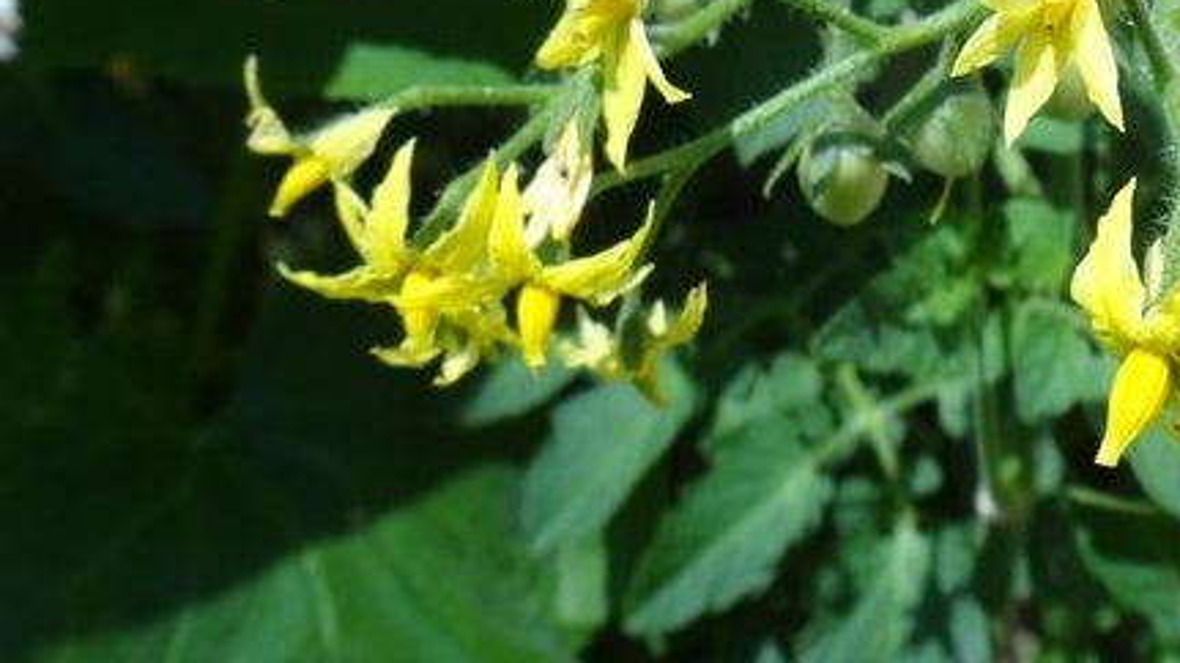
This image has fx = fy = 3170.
| distance camera to the large green leaf at [729, 530] | 0.30 m |
| the green stem at [798, 94] z distance from camera | 0.24 m |
